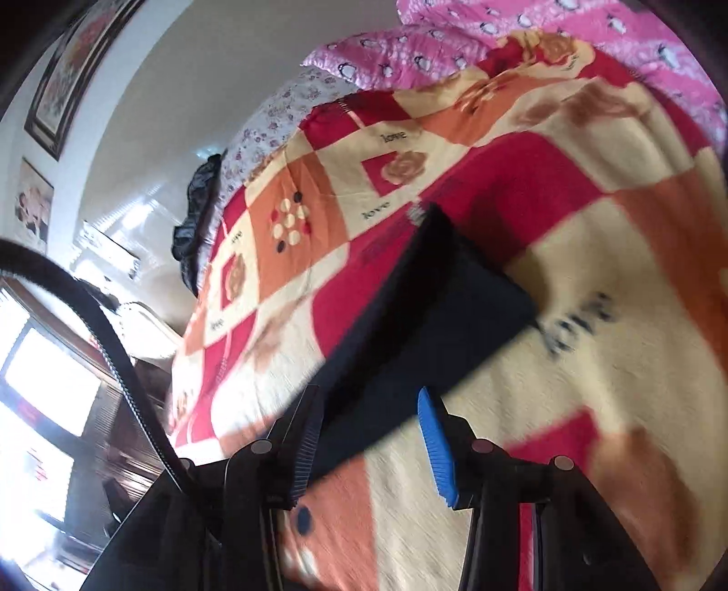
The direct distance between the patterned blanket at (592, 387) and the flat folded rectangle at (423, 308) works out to 12.4 cm.
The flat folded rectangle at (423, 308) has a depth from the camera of 19.3 cm.
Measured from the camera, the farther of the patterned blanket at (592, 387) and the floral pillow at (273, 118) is the floral pillow.
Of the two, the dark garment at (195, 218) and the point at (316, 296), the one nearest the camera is the point at (316, 296).
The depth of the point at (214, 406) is 36.7 cm.
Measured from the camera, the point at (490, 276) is 16.5 cm away.
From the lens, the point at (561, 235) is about 14.0 cm away.
